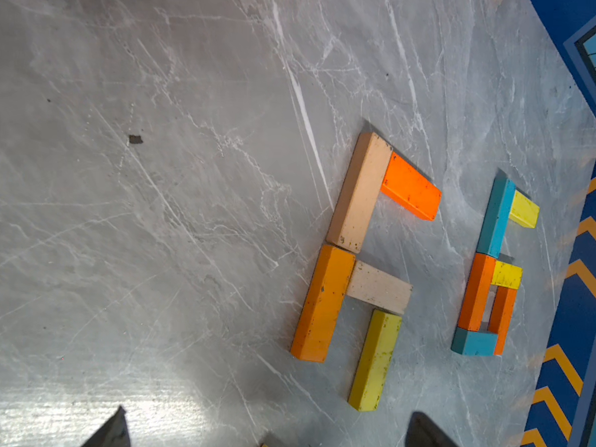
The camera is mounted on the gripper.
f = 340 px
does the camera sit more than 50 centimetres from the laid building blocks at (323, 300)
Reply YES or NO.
NO
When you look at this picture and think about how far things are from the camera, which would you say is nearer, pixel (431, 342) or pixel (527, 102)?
pixel (431, 342)
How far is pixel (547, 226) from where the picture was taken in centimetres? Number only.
58.2
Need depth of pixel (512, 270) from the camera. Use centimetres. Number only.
48.2
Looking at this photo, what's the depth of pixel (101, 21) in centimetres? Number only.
16.5
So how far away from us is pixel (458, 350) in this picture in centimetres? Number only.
42.8
